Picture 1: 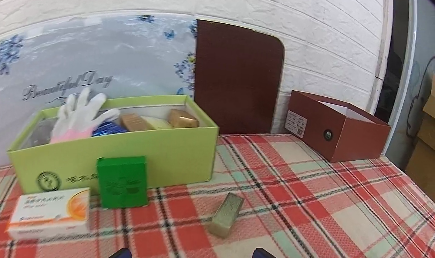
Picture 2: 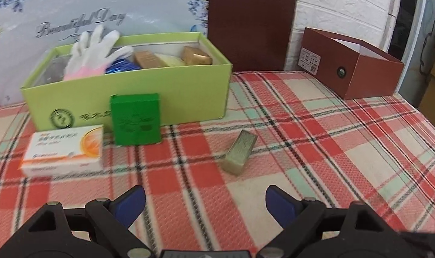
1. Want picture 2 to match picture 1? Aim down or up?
up
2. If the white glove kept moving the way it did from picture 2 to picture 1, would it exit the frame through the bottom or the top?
the bottom
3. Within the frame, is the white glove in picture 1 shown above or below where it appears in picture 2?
below
